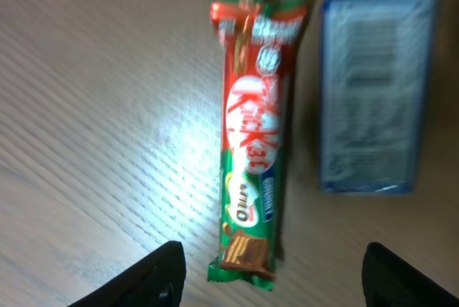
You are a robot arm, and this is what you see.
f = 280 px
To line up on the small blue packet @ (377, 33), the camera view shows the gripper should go up.
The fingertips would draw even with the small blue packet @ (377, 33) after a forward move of 39 mm.
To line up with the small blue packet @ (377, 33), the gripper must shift right.
